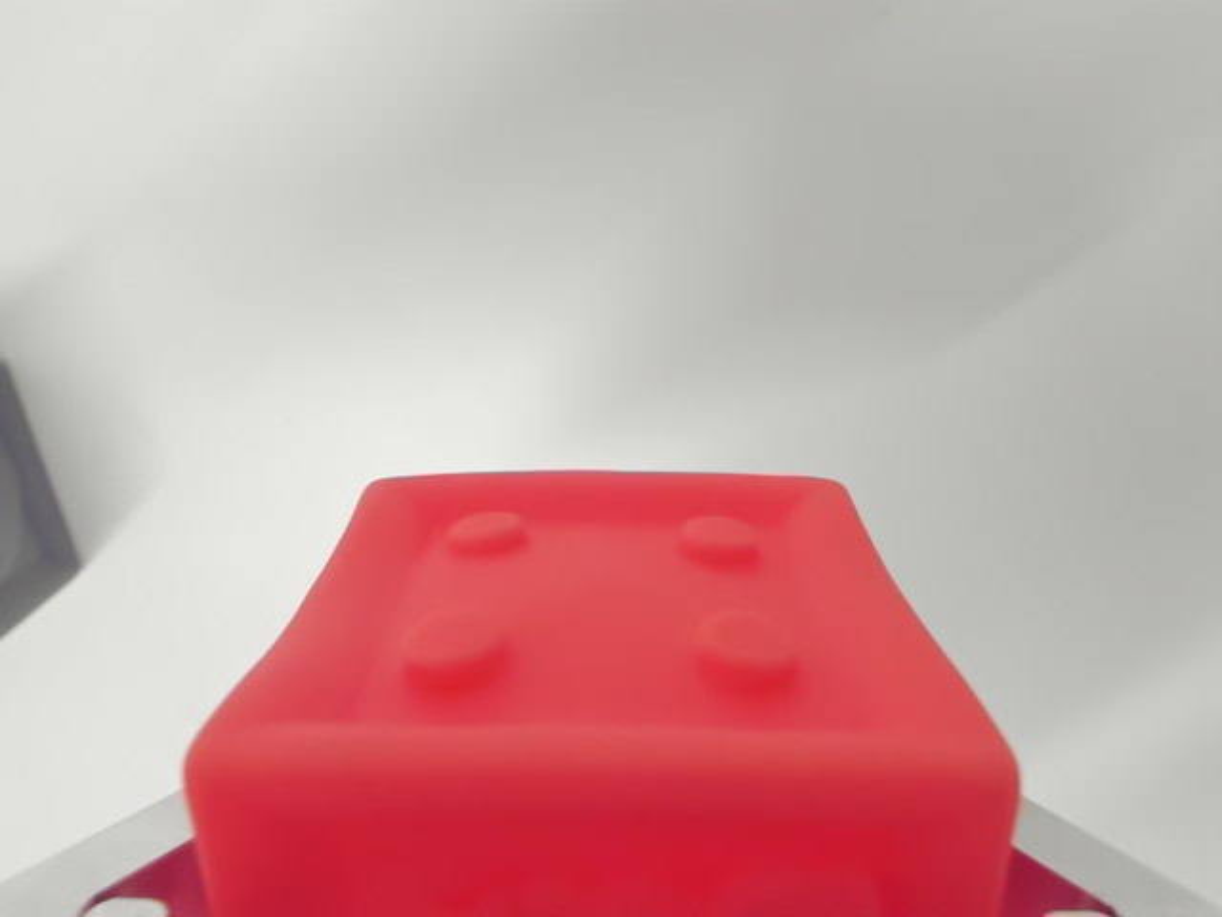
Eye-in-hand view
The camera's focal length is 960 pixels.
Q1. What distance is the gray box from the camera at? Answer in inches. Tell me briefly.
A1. Roughly 8.7 in from the viewpoint.

